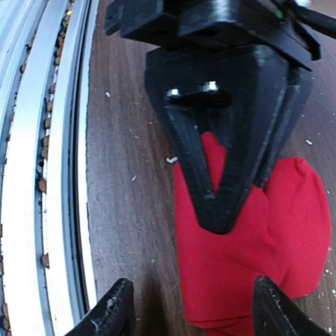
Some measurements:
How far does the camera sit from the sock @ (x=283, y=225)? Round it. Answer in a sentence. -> The photo places the sock @ (x=283, y=225) at a depth of 13 cm.
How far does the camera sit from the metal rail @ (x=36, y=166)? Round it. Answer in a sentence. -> The photo places the metal rail @ (x=36, y=166) at a depth of 13 cm.
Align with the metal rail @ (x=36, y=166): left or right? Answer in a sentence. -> Measured against the claw, the metal rail @ (x=36, y=166) lies left.
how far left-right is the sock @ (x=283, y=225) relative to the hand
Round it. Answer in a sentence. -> With respect to the gripper tips, the lateral displacement of the sock @ (x=283, y=225) is 5 cm to the right.
